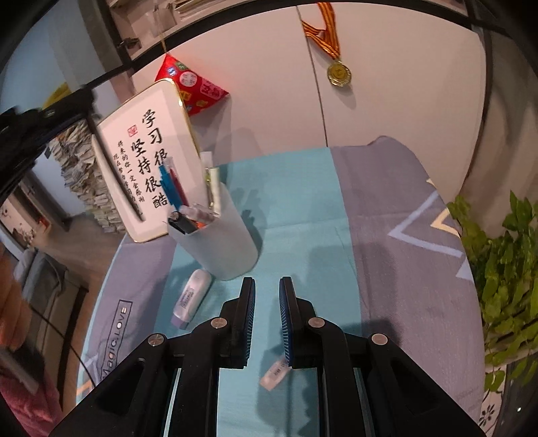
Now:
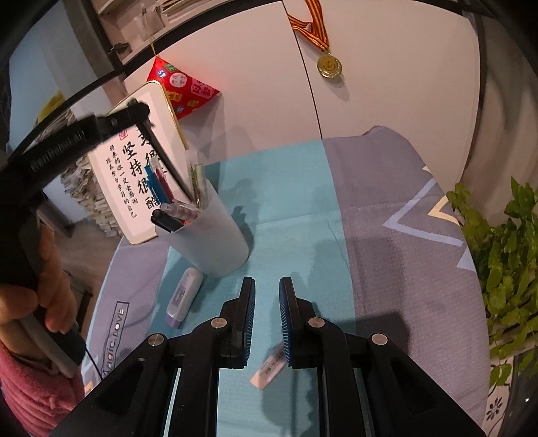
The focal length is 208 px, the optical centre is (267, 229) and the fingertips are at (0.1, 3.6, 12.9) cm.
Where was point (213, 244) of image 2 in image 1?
[225, 248]
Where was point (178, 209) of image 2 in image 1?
[197, 213]
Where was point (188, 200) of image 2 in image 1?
[201, 202]
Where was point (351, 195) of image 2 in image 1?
[358, 203]
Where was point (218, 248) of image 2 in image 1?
[229, 251]
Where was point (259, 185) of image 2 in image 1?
[268, 189]
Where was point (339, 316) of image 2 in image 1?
[346, 320]
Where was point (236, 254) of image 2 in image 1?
[245, 258]
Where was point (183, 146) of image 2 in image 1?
[194, 148]
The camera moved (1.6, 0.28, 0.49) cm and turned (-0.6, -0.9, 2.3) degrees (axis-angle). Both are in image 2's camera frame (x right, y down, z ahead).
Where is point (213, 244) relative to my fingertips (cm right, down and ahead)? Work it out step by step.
In image 1: (225, 248)
Lens distortion: too large to triangulate
Depth by eye ~ 20.0 cm
Right of the camera ~ -5.4 cm
Down from the camera ~ 1.5 cm
From the fingertips = (right, down, depth) - fingertips = (-5.4, 1.5, 20.0) - (0.1, 3.6, 12.9) = (-5.5, -2.1, 7.1) cm
Would the fingertips close on that exact spot? no
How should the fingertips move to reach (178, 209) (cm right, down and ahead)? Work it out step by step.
In image 1: (197, 213)
Lens distortion: too large to triangulate
Depth by eye ~ 15.1 cm
Right of the camera ~ -6.9 cm
Down from the camera ~ -1.5 cm
From the fingertips = (right, down, depth) - fingertips = (-6.9, -1.5, 15.1) - (0.1, 3.6, 12.9) = (-7.0, -5.1, 2.2) cm
Would the fingertips close on that exact spot? no
